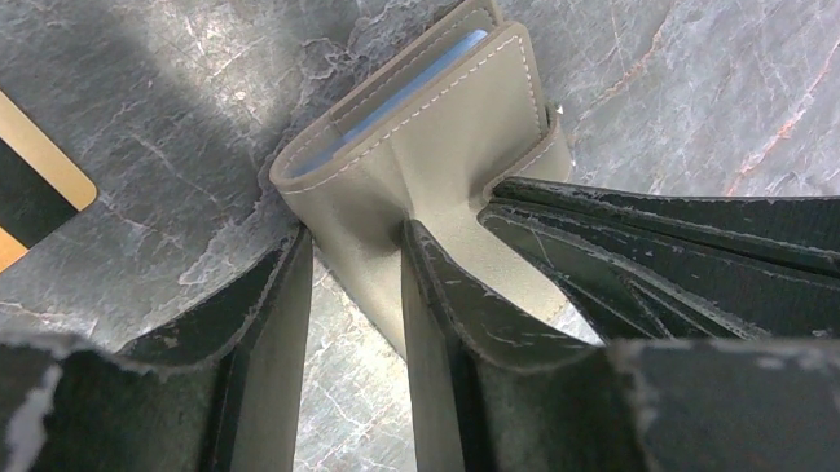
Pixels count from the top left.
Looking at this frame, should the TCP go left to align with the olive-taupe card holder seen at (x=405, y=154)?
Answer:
no
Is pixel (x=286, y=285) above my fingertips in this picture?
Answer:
no
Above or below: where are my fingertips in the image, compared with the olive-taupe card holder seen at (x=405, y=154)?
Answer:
below
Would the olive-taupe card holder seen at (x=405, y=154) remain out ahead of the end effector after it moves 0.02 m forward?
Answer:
no
